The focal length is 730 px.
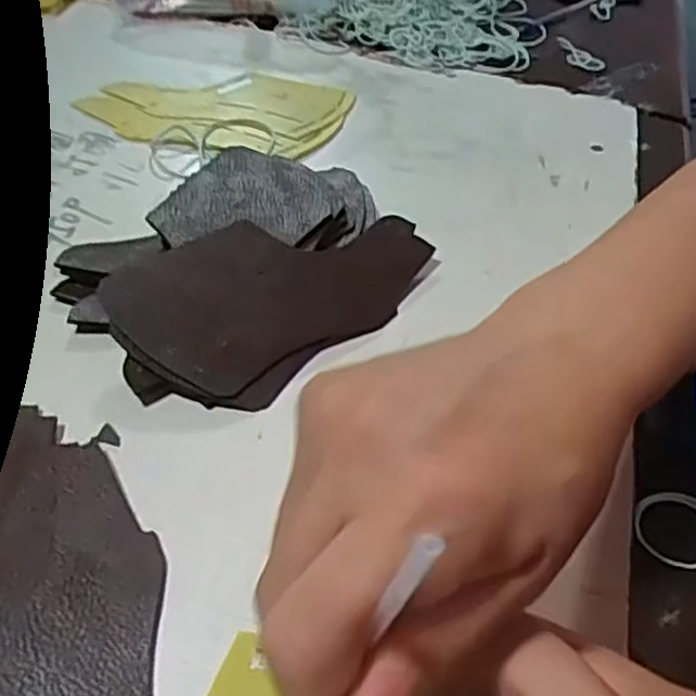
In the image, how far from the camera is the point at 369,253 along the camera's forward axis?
35.1 centimetres

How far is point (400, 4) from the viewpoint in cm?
56.0

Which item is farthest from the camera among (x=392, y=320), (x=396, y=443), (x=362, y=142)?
(x=362, y=142)

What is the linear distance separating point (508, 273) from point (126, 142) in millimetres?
231

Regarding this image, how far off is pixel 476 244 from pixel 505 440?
228 mm

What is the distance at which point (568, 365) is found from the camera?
0.640 ft

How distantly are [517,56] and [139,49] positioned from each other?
0.885ft

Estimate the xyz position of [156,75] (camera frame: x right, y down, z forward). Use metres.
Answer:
(-0.127, -0.181, 0.487)

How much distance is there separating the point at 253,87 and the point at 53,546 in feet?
1.073

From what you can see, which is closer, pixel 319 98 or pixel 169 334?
pixel 169 334

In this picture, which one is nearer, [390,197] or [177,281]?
[177,281]

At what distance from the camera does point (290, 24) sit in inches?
21.82

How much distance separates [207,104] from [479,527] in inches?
14.67

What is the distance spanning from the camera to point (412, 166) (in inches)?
16.77

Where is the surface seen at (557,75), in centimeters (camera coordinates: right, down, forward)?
(15.0, -19.5, 52.6)

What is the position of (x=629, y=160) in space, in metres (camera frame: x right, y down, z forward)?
(0.170, -0.113, 0.445)

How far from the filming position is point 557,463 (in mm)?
168

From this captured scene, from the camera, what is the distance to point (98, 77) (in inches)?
18.37

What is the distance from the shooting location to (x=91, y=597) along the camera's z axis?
0.774ft

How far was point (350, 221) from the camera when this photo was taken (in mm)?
365

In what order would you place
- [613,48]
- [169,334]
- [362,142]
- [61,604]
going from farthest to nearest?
1. [613,48]
2. [362,142]
3. [169,334]
4. [61,604]

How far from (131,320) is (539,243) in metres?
0.209

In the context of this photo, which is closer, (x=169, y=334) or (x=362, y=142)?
(x=169, y=334)
